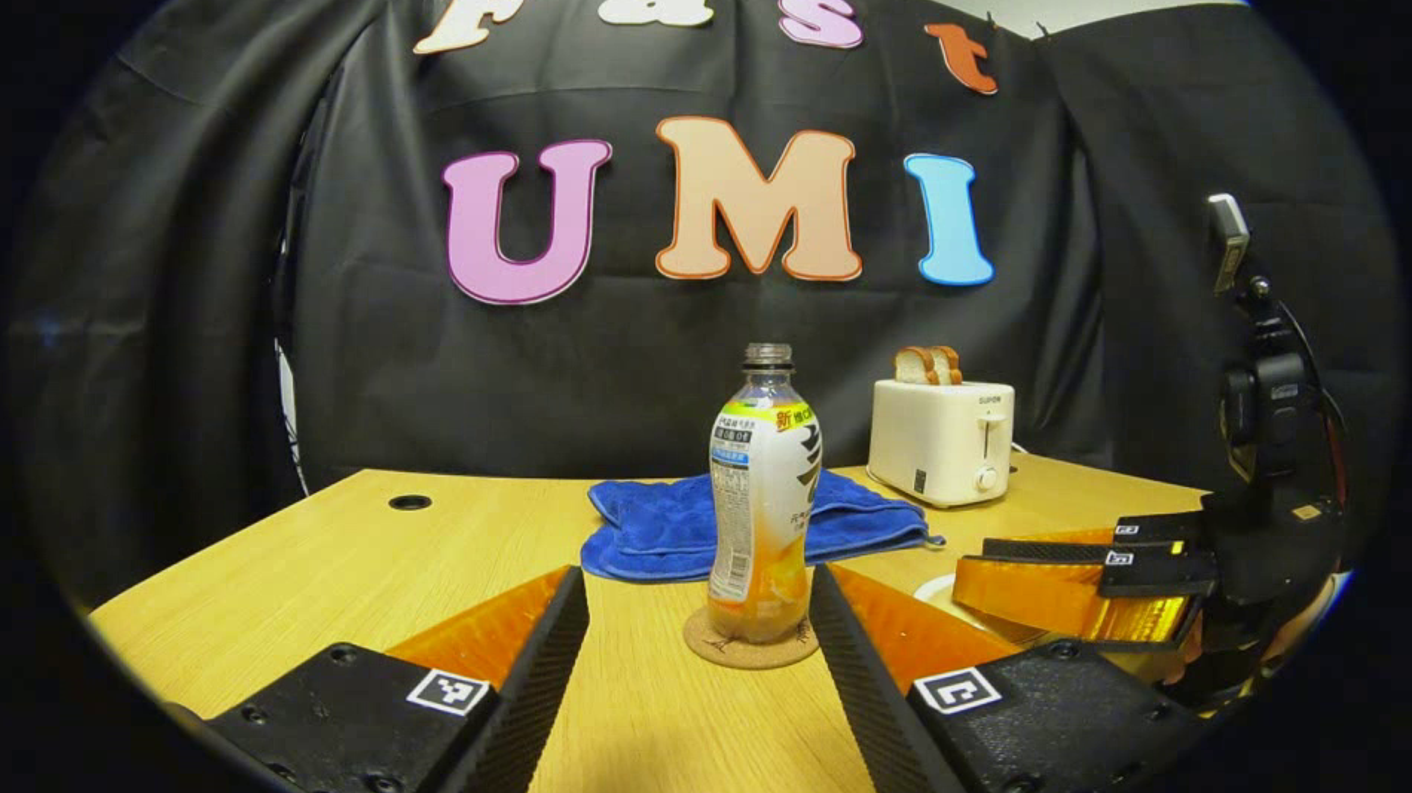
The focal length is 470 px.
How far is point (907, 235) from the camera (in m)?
0.763
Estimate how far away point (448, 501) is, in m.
0.508
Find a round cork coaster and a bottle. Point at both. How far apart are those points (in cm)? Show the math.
Round cork coaster: at (732, 652), depth ≈ 23.6 cm
Bottle: at (764, 441), depth ≈ 22.8 cm
Offset in the image plane ≈ 15.1 cm
Depth offset = 23.6 - 22.8 = 0.8 cm
Total distance = √(offset in the image plane² + depth offset²) = √(15.1² + 0.8²) = 15.1 cm
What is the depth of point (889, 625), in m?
0.097
